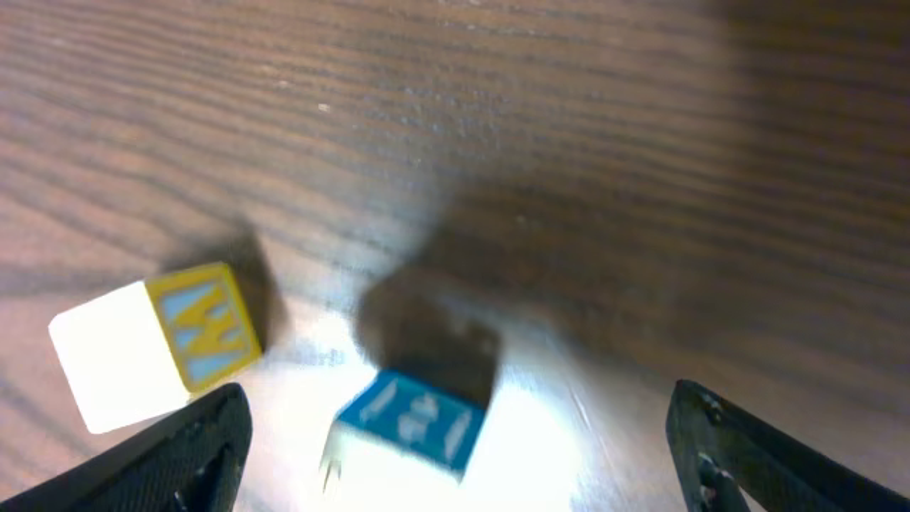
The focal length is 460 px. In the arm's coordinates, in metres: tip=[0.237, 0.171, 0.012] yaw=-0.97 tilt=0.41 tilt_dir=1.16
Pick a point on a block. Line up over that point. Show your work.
Block: at (152, 340)
Spot straight below the gripper: (472, 381)
Offset right in the picture ~ -0.069 m
Offset up in the picture ~ 0.014 m
Picture right, in the arm's axes = (cos(yaw), sin(yaw)) = (cos(-0.97), sin(-0.97)) = (0.565, -0.825)
Picture up, in the arm's axes = (-sin(yaw), cos(yaw)) = (0.825, 0.565)
Move = offset right * picture right + offset up * picture up = -0.069 * (0.565, -0.825) + 0.014 * (0.825, 0.565) = (-0.027, 0.065) m
Goal = tip + move = (0.237, 0.171) + (-0.027, 0.065) = (0.210, 0.236) m
Length of the move = sqrt((-0.027)**2 + 0.065**2) = 0.070 m
Lined up before the move (within 0.02 m)? 0.070 >= 0.02, so no
